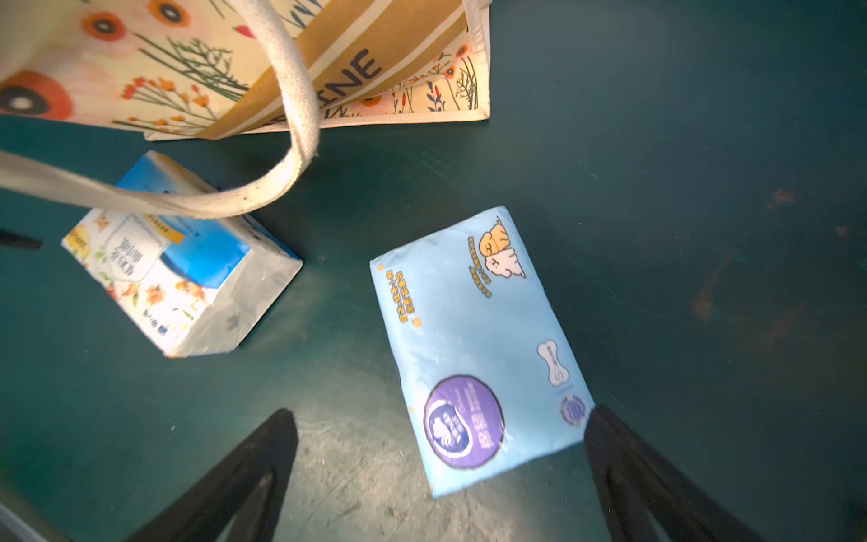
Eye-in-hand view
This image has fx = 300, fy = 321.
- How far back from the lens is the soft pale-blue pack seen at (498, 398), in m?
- Roughly 0.174 m from the viewpoint.
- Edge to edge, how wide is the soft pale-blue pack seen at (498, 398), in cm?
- About 10.0 cm across.
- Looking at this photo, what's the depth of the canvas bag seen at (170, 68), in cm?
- Roughly 15.2 cm from the viewpoint.
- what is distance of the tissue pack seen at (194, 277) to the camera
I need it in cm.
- About 20.2 cm.
